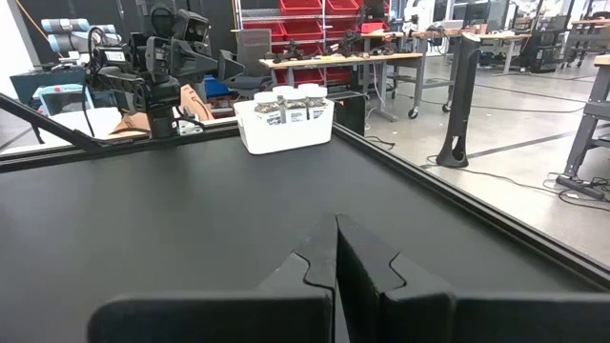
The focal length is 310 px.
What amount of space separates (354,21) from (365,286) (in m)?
4.310

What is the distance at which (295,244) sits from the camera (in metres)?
0.357

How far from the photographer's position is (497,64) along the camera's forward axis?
5.783 m

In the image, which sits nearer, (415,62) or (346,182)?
(346,182)

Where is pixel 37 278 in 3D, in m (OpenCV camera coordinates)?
(-0.282, 0.111, 0.322)

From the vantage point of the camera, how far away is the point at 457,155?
2.607m

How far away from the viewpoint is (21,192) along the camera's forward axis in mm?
508

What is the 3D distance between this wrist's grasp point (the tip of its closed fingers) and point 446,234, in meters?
0.298

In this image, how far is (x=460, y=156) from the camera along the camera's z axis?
259.0 cm

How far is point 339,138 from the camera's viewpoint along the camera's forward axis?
68.8cm

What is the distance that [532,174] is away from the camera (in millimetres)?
2363

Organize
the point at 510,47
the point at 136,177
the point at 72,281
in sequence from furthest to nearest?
the point at 510,47 > the point at 136,177 > the point at 72,281

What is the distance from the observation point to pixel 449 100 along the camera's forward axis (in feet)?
14.690

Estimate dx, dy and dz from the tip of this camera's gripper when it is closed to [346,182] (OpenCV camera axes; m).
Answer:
(0.053, -0.004, 0.384)

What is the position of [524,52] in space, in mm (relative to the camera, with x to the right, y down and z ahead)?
(3750, -2064, 5282)

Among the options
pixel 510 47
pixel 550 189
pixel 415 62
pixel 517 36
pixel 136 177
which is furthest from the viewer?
pixel 510 47

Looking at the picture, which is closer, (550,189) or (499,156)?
(550,189)

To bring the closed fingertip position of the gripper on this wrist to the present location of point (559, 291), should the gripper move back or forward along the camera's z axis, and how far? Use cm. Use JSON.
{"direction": "forward", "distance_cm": 16.9}

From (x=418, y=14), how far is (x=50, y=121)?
14.183 feet

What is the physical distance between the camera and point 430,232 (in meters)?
0.367

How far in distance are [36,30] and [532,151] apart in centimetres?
452.8

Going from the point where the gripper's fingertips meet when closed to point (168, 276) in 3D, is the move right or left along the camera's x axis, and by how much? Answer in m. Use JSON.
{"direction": "left", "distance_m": 0.152}

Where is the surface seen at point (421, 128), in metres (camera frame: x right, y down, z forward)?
(1.315, -0.511, 3.535)

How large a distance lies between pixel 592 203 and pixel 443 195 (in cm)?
223.2

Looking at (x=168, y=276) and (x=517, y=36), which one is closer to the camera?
(x=168, y=276)

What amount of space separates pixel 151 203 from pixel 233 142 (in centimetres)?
27.1

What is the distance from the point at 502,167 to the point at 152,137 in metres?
2.663
